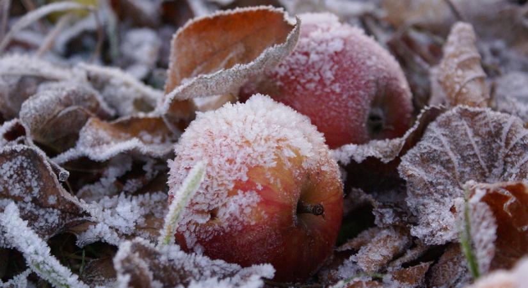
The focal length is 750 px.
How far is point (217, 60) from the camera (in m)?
0.334
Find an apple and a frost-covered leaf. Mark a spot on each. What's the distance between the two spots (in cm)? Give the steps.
Apple: pixel (259, 188), depth ≈ 26.4 cm
Frost-covered leaf: pixel (224, 55), depth ≈ 33.4 cm
Offset across the image ≈ 5.7 cm
Depth offset = 33.4 - 26.4 = 7.0 cm
Total distance = sqrt(offset across the image^2 + depth offset^2) = sqrt(5.7^2 + 7.0^2) = 9.0 cm
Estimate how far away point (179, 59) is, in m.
0.336
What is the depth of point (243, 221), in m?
0.265
